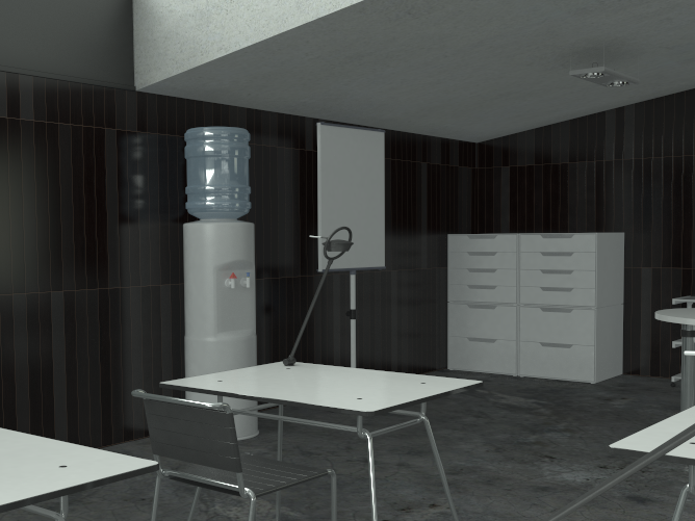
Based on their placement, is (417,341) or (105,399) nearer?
(105,399)

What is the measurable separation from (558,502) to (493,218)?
455 cm

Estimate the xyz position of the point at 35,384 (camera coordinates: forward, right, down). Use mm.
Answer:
(4621, -1597, 635)

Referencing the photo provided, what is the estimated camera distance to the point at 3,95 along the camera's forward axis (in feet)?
14.7

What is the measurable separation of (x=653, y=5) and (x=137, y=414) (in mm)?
3582

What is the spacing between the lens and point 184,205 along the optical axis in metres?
5.47

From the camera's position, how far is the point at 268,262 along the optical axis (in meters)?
6.10

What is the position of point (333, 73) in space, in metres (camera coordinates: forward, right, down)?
(5.41, -0.08, -1.09)

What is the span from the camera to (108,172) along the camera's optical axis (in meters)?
5.00

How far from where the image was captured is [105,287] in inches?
196

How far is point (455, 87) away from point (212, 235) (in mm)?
2086

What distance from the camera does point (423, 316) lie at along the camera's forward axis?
7722 millimetres

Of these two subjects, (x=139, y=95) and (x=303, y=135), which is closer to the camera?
(x=139, y=95)

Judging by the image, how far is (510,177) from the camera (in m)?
8.24

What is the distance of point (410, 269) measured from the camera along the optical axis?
7538mm

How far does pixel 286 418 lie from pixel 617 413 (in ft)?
11.8

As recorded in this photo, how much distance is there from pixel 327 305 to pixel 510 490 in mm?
2668

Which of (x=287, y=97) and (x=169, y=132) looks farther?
(x=287, y=97)

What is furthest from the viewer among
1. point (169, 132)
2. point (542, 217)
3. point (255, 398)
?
point (542, 217)

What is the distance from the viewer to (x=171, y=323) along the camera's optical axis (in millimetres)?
5383

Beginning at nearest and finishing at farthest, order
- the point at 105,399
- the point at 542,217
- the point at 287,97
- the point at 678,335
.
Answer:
the point at 105,399
the point at 287,97
the point at 678,335
the point at 542,217

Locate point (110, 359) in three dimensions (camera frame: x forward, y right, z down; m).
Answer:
(5.02, -1.31, 0.55)

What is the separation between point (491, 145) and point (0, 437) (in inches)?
260
